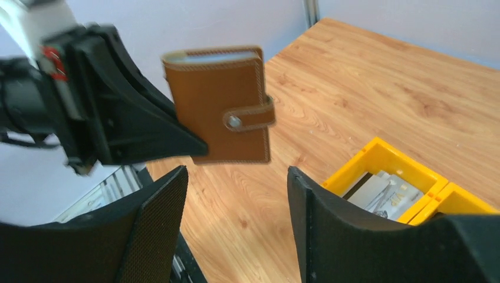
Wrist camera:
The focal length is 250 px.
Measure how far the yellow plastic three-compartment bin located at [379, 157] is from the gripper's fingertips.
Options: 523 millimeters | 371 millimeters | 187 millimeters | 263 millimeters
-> 371 millimeters
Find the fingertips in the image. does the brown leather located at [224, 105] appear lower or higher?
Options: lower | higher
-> higher
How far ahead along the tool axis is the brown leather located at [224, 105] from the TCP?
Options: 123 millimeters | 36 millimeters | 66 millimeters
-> 66 millimeters
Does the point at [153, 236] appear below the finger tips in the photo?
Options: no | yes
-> yes
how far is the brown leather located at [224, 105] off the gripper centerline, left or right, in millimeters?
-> left by 12 millimeters
